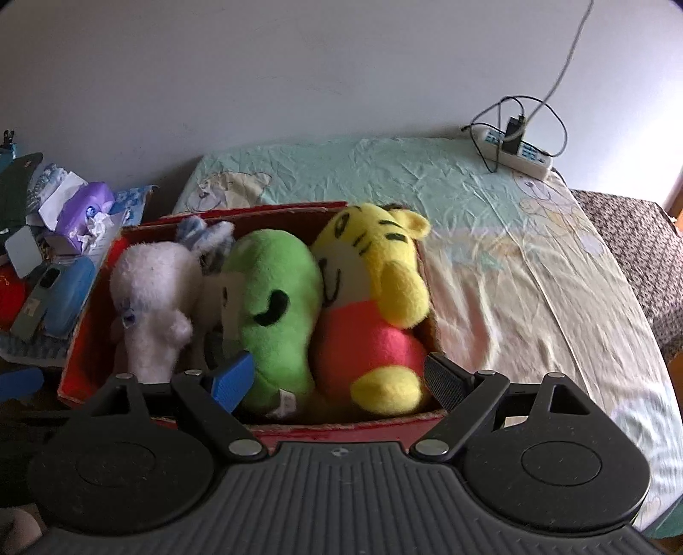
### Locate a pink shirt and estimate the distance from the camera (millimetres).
(363, 341), 206 millimetres

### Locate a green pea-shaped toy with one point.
(278, 308)

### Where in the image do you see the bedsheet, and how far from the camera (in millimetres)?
(534, 278), 387 millimetres

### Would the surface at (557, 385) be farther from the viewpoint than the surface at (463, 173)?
no

